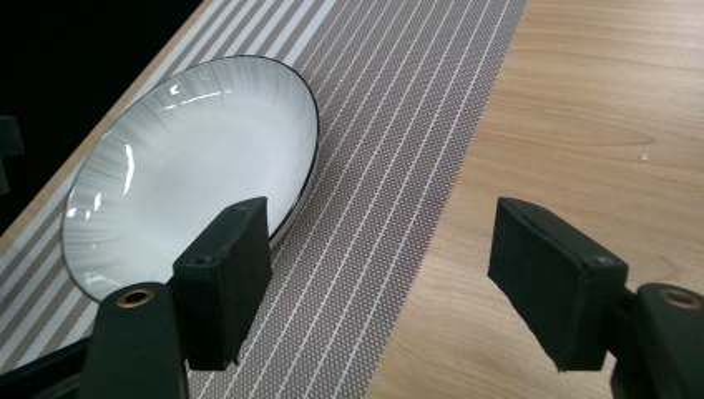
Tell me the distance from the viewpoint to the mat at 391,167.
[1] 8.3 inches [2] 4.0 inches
[1]
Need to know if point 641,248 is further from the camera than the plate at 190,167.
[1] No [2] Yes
[1]
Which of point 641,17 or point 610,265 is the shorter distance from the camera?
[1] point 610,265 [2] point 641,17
[1]
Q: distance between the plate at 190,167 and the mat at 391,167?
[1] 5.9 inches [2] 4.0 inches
[1]
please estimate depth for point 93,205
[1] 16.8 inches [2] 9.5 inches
[2]
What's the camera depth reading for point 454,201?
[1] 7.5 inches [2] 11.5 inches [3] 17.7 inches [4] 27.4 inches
[1]
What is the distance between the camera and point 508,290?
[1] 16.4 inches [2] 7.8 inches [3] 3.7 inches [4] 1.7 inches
[3]
